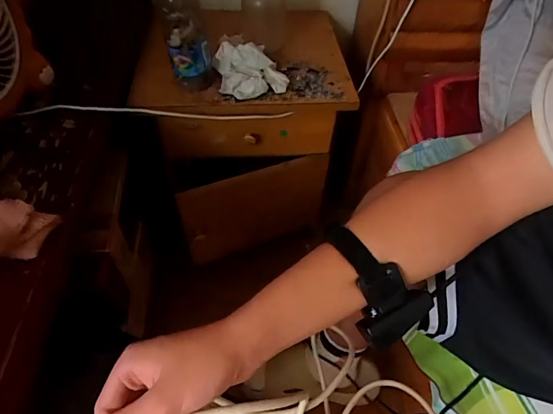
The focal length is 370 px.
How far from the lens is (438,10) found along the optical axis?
0.659m

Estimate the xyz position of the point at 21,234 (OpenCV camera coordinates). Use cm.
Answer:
(-27.2, 3.0, 40.5)

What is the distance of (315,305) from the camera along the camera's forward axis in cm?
30.1

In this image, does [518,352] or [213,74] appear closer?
[518,352]

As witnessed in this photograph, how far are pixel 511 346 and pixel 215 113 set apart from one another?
522mm

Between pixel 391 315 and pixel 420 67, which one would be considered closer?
pixel 391 315

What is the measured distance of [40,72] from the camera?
542 mm

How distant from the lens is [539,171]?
11.19 inches

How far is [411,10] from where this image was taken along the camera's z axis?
0.651 m

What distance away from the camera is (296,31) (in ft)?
2.385

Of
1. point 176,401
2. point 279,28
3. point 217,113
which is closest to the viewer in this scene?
point 176,401

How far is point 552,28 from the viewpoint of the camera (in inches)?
25.79

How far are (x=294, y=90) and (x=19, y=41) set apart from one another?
410 millimetres

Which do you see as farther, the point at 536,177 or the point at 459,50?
the point at 459,50

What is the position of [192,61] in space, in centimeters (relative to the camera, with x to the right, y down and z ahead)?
(-13.1, -23.0, 59.1)

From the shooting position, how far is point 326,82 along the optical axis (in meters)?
0.688

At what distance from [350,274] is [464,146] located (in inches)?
17.68

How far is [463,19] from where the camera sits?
0.670 m

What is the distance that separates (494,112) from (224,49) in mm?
477

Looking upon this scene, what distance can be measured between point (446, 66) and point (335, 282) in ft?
2.112

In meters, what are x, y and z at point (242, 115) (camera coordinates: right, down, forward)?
(-0.059, -0.158, 0.647)

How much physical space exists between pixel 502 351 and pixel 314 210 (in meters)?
0.506

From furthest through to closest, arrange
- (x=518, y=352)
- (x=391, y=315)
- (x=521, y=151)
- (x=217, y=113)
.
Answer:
(x=217, y=113), (x=518, y=352), (x=391, y=315), (x=521, y=151)
